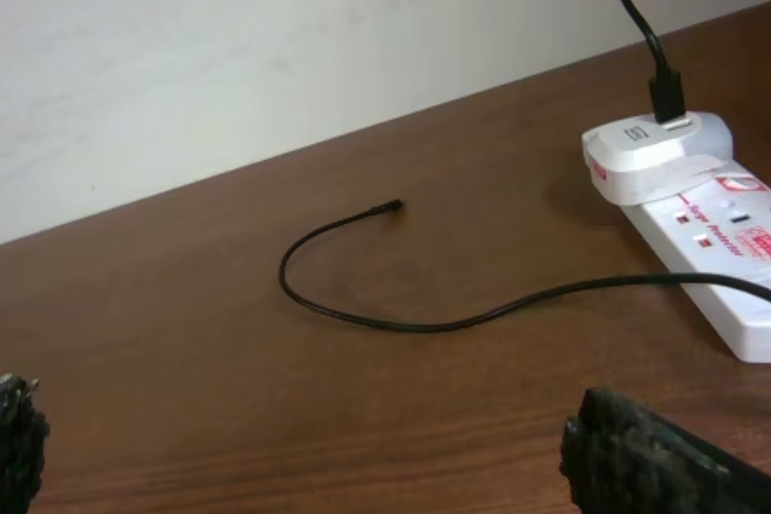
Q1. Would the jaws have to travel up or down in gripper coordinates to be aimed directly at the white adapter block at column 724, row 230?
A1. It's down in the gripper's frame.

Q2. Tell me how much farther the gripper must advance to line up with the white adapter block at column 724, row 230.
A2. 18.3 centimetres along the approach axis.

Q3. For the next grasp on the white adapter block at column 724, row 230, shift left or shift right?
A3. Hmm, right.

